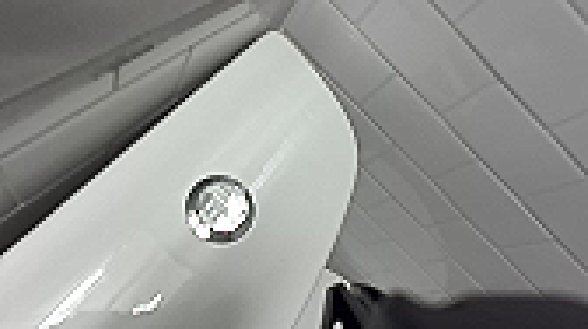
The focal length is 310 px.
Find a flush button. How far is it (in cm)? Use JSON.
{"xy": [218, 201], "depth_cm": 28.1}
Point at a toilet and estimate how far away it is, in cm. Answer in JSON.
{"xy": [183, 246], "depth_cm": 25.3}
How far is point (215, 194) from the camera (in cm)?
28.2
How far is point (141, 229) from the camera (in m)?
0.243
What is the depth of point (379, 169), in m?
0.516
